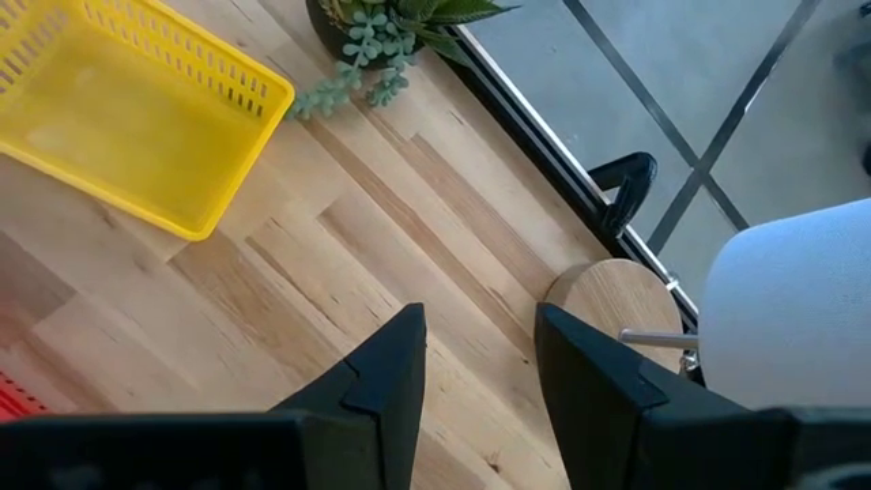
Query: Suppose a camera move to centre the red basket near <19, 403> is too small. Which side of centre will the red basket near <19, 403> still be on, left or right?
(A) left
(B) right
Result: (A)
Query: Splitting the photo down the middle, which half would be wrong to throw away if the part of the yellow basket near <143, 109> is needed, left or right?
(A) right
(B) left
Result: (B)
